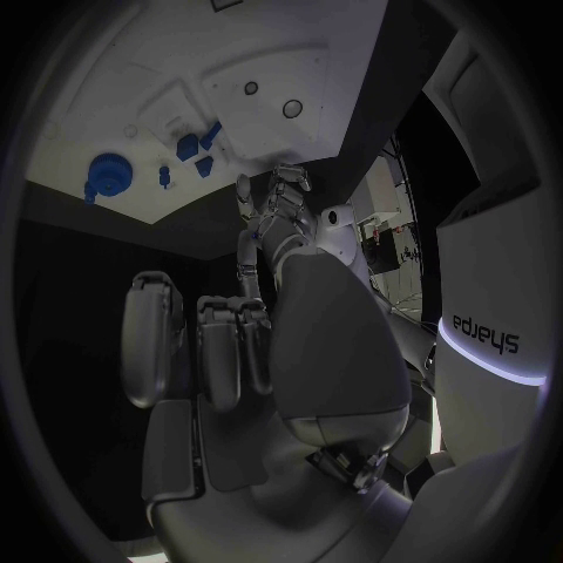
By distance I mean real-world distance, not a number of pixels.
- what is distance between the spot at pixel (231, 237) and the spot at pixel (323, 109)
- 431 millimeters
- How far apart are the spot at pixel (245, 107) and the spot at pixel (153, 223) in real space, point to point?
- 273 millimeters
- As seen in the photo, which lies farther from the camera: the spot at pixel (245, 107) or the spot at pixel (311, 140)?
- The spot at pixel (311, 140)
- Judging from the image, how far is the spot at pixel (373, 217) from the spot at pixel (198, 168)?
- 1621 millimeters
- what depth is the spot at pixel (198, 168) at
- 166 millimeters
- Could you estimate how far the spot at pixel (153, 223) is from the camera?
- 260 millimeters
